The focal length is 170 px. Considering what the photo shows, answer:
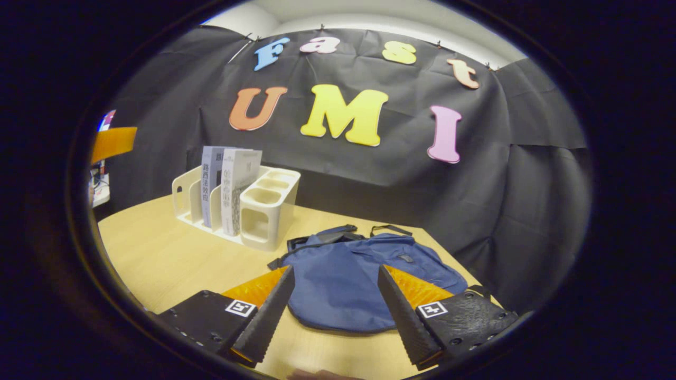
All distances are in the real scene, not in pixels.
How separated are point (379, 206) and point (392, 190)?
100 millimetres

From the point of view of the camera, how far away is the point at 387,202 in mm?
750

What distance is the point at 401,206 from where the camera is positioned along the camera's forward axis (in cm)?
75.0

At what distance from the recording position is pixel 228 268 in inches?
11.72

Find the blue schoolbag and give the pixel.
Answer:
(359, 274)

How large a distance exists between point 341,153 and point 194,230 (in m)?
0.651

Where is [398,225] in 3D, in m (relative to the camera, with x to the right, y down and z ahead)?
(0.311, 0.106, 0.792)

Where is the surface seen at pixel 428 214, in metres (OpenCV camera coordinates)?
(0.450, 0.046, 0.750)

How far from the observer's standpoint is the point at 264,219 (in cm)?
38.0

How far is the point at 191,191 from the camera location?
1.272ft

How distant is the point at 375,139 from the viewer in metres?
0.682

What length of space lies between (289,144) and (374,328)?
80.0 cm

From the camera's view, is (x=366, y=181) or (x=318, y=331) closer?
(x=318, y=331)

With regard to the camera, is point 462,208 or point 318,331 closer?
point 318,331

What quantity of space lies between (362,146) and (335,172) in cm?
17.3

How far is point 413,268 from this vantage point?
34.7cm

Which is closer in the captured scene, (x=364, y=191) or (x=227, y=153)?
(x=227, y=153)

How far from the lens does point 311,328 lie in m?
0.207
